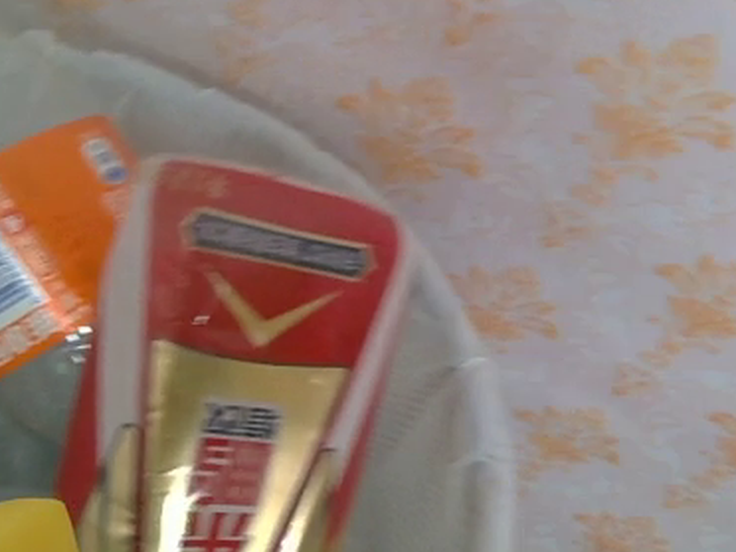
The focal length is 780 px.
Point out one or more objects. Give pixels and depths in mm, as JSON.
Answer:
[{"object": "orange-label bottle", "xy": [16, 250], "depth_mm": 204}, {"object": "red-gold label bottle", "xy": [234, 448], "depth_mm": 155}]

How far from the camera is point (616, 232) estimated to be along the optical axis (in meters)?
0.29

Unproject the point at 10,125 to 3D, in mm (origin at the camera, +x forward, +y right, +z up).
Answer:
(251, -110, 47)

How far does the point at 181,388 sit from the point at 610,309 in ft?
0.73

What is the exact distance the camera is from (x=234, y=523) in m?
0.16

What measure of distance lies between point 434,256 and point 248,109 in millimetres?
104

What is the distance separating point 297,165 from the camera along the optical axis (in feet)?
0.90

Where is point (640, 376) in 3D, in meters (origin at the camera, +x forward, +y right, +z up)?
(0.346, 0.124, -0.046)

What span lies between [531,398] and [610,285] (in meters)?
0.09

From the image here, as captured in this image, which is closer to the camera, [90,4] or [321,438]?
[321,438]

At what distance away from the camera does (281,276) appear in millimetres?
157

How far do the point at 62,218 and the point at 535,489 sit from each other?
1.033ft

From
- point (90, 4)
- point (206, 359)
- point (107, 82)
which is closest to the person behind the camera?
point (206, 359)

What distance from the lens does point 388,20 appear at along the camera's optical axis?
0.27 m

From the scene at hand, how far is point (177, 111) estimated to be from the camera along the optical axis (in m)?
0.27

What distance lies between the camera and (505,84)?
0.875 feet

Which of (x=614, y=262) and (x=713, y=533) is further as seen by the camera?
(x=713, y=533)

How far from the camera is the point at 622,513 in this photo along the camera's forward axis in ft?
1.39
